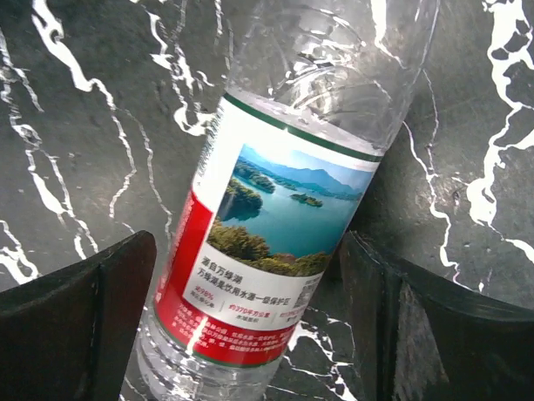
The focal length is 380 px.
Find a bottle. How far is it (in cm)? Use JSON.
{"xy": [303, 128], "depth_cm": 11.4}
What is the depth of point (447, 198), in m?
0.166
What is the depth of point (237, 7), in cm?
16.7
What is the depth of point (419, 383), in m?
0.076
